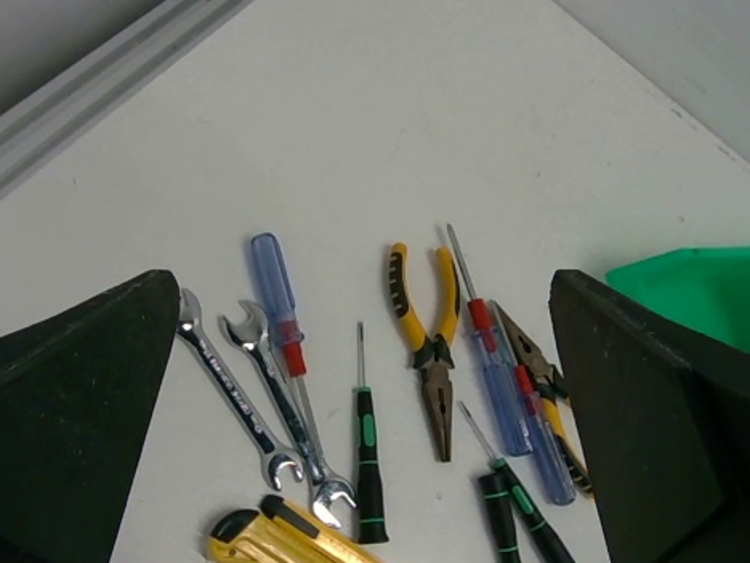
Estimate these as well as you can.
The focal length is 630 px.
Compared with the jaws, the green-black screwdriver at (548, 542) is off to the right.
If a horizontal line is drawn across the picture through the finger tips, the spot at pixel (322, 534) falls below it.
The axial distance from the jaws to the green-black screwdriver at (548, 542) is 0.6 in.
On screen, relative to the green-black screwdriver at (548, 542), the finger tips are higher.
